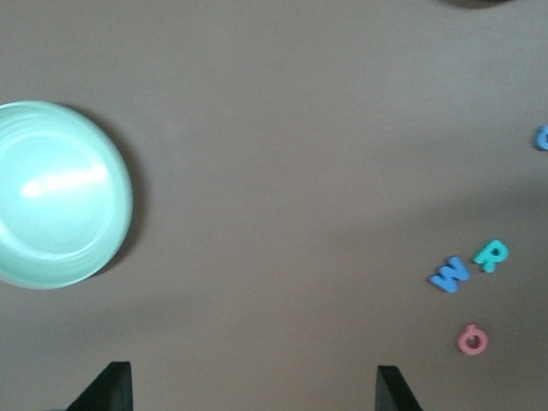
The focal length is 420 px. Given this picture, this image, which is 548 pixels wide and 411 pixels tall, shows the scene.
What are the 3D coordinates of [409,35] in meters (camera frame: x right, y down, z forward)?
(0.143, -0.179, 0.444)

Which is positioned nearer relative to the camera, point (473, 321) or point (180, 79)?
point (180, 79)

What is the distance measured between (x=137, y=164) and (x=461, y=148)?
35.9 centimetres

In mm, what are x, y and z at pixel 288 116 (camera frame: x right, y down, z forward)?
(16, -96, 455)

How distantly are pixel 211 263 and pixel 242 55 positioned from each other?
0.759 ft

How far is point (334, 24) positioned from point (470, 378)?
1.452ft

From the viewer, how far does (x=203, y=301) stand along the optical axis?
0.482 metres

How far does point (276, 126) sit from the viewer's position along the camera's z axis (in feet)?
1.500

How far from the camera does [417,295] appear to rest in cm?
48.0

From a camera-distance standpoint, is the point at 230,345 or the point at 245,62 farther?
the point at 230,345

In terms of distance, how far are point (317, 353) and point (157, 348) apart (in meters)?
0.192

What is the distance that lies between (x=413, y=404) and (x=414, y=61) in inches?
16.03

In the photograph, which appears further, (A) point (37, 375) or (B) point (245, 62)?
(A) point (37, 375)

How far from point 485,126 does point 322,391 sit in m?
0.361

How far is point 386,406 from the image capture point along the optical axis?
0.130 metres

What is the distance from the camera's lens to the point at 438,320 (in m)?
0.483

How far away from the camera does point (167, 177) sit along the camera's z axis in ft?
1.524

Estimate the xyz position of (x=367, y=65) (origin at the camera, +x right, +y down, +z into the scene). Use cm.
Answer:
(10.0, -14.9, 44.8)

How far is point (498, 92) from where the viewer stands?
45.1 centimetres

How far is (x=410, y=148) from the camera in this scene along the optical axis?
0.459 metres

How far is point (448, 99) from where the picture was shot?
17.79 inches
